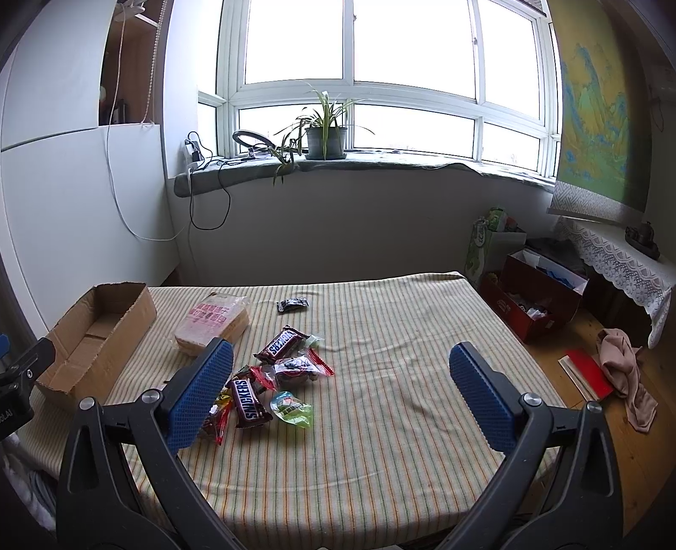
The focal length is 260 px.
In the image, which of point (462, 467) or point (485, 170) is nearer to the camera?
point (462, 467)

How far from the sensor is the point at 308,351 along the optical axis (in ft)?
1.104

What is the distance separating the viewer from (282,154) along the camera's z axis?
28.02 inches

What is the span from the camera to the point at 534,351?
60.2 centimetres

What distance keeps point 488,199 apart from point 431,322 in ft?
2.343

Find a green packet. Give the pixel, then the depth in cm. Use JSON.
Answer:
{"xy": [291, 408], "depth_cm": 24.5}

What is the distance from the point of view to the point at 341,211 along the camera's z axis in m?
0.829

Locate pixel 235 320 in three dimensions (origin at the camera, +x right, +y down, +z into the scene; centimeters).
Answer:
(-14.7, 6.5, 35.4)

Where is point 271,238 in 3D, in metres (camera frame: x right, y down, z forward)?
(-0.222, -0.120, 0.848)

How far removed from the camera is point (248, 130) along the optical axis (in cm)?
117.7

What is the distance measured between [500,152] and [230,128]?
1.838m

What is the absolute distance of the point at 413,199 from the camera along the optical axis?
83.0 cm

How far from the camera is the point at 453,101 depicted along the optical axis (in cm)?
128.9

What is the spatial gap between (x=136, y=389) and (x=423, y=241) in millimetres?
920

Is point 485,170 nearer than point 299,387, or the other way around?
point 299,387

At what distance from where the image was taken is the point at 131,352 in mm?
302

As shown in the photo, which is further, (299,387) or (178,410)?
(299,387)

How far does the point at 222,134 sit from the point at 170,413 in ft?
5.333

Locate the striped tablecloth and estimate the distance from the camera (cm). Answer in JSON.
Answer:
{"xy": [380, 424], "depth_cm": 24.4}
